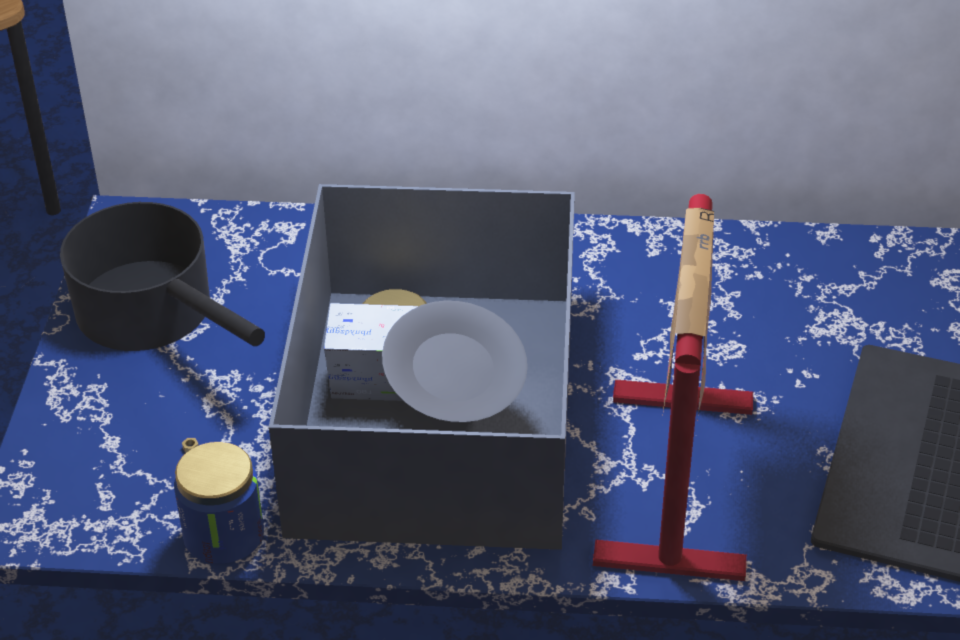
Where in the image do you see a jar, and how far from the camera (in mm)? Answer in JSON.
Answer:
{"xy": [218, 503], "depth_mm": 1863}

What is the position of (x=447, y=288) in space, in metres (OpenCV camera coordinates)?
(-0.040, -0.039, 2.226)

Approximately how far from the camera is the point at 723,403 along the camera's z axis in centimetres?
208.1

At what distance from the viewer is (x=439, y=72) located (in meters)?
2.294

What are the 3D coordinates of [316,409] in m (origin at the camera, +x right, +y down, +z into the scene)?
(-0.188, 0.103, 2.094)

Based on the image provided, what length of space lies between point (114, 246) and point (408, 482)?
598 mm

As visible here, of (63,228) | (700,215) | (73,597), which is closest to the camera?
(700,215)

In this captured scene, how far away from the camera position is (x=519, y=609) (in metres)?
1.911

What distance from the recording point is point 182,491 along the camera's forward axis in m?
1.869

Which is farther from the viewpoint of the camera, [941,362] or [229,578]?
[941,362]

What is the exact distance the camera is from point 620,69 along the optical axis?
227.0 cm

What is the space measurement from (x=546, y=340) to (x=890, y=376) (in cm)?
40.5

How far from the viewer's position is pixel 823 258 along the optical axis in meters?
2.288

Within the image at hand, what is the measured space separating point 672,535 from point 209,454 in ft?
1.603

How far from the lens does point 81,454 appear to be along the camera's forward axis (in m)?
2.048

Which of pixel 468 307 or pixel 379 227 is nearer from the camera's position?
pixel 468 307

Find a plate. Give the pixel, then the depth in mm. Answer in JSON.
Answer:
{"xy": [454, 361], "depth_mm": 2006}

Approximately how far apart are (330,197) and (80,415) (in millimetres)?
384

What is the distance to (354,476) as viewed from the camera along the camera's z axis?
1.880 m
